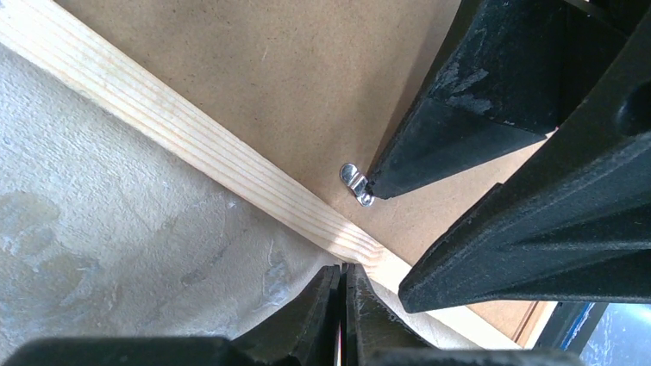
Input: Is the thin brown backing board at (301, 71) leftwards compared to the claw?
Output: Yes.
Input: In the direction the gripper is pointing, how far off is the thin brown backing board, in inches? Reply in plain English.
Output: Approximately 1.5 inches.
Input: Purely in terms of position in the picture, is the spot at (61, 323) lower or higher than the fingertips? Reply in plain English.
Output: In the picture, the spot at (61, 323) appears lower than the fingertips.
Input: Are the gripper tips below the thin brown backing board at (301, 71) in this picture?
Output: Yes.
